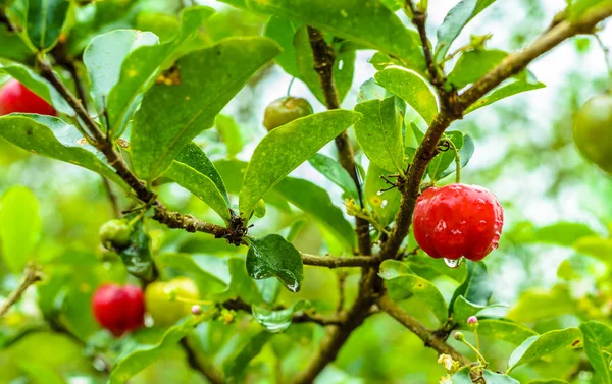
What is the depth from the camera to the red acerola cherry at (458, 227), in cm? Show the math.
Opposite edges: (412, 222), (503, 222)
Actual span across the view ≈ 2.2 cm
Span in pixels = 503 - 412 = 91 px
Focal length ≈ 2190 px
Depth = focal length · actual span / span in pixels = 2190 · 2.2 / 91 = 52.9 cm
